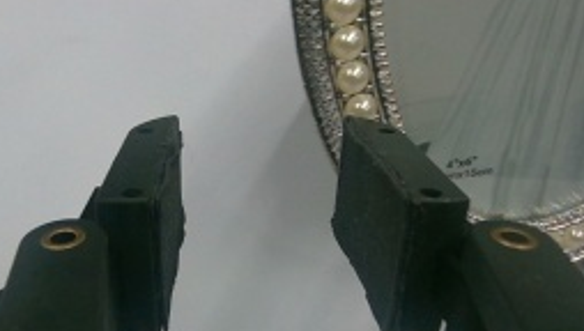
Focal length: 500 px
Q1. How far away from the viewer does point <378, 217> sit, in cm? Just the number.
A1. 9.1

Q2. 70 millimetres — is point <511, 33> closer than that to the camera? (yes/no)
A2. no

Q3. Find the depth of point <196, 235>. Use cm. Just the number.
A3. 16.7

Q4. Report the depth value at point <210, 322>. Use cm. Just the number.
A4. 14.6

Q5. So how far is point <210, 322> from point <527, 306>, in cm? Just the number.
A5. 10.1

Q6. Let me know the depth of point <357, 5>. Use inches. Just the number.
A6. 4.7

